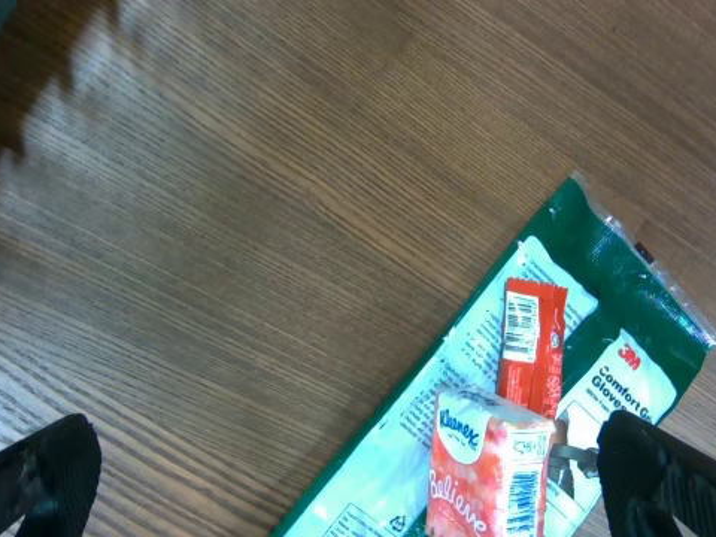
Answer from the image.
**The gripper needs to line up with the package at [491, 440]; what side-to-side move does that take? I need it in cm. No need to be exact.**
5 centimeters to the right

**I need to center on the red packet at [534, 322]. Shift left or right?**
Right

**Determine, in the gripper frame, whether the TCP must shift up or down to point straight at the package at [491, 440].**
Down

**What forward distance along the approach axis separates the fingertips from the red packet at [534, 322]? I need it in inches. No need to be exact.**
5 inches

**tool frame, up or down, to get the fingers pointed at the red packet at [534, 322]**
Down

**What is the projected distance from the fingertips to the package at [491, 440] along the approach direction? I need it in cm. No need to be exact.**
7 centimeters

